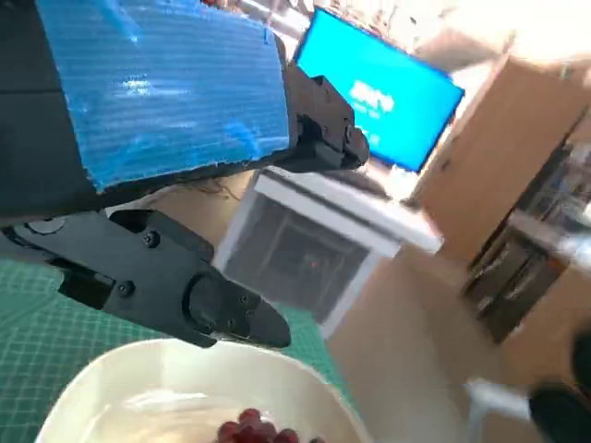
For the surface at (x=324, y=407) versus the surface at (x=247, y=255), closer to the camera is the surface at (x=324, y=407).
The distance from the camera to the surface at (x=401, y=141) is 1.24m.
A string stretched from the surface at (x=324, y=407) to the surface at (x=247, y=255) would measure 1.07m.
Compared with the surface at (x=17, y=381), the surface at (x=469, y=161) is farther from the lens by 2.53m.
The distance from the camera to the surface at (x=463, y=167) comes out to 2.82m.
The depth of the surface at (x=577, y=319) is 1.82m.
